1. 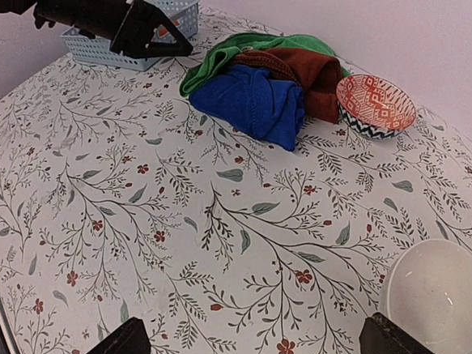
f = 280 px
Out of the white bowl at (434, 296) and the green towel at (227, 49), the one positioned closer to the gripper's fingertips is the white bowl.
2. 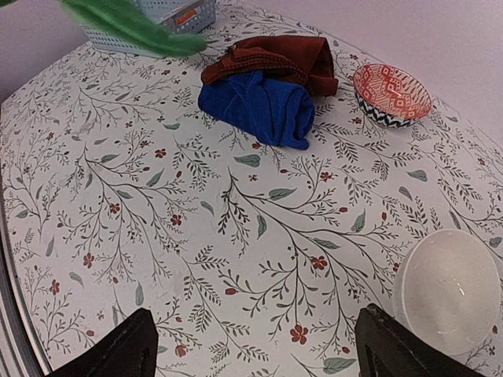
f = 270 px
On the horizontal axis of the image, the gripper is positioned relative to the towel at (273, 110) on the left.
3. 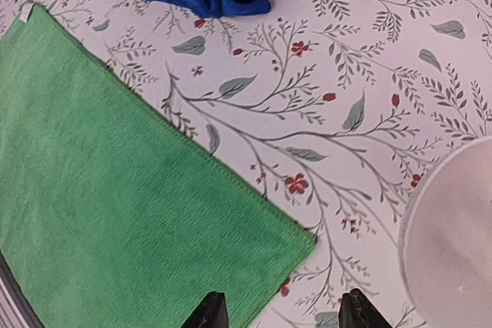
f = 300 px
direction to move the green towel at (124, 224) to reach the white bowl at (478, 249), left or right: right
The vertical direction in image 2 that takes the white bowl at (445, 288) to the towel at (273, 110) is up.
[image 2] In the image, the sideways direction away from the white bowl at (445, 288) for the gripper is left.
